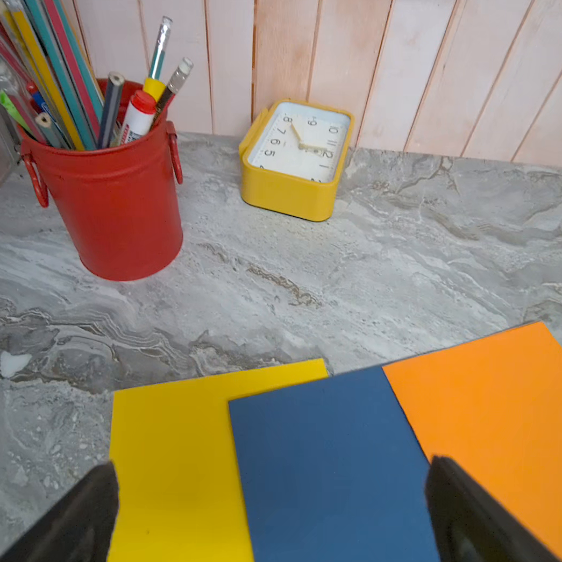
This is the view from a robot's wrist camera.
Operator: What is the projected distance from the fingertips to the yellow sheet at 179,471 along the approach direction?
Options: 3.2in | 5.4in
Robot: 3.2in
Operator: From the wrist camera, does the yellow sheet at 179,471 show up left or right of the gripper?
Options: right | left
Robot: left
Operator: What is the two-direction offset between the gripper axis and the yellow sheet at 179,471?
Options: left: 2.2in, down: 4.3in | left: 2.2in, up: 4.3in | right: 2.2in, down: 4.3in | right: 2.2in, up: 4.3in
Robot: left: 2.2in, down: 4.3in
